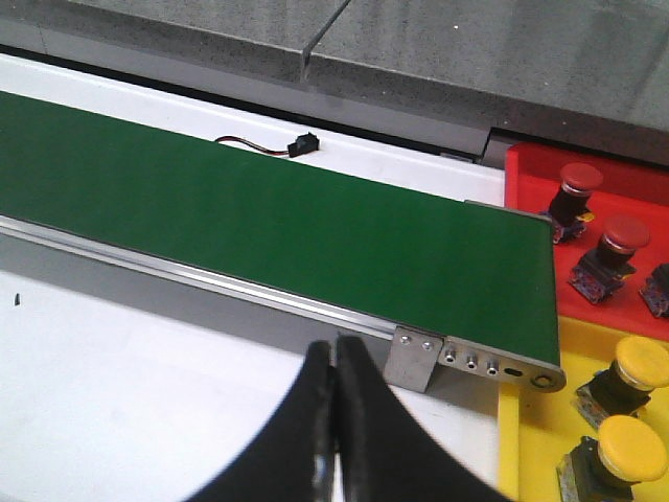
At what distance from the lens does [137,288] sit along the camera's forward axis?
441 millimetres

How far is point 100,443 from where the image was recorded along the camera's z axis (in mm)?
346

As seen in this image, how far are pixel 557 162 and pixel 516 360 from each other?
33.3 cm

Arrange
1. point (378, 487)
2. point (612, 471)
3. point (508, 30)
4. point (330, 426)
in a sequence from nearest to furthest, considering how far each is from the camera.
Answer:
point (378, 487) < point (330, 426) < point (612, 471) < point (508, 30)

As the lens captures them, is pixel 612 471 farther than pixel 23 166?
No

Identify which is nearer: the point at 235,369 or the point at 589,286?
the point at 235,369

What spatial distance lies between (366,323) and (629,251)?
0.237m

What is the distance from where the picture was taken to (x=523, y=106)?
551 millimetres

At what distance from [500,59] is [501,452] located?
0.457m

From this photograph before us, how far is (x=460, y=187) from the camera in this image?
0.587 m

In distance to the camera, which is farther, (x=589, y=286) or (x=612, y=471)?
(x=589, y=286)

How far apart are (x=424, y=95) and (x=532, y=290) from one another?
281 mm

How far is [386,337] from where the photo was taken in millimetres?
359

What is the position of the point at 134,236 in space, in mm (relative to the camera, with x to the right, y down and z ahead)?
(-146, -2, 385)

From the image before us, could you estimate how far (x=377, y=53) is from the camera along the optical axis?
1.957 ft

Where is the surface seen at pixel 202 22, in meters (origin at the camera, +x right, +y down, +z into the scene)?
(-0.152, -0.256, 0.613)

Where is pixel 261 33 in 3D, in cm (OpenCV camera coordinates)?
(-8.1, -24.0, 60.5)

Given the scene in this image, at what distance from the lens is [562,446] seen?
36.9 cm

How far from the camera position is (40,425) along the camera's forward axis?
35.1 centimetres

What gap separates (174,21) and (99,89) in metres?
0.140

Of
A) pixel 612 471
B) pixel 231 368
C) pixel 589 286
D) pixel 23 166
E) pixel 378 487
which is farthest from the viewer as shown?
pixel 589 286

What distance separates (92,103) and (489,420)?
571 mm

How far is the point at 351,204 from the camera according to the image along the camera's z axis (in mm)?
436
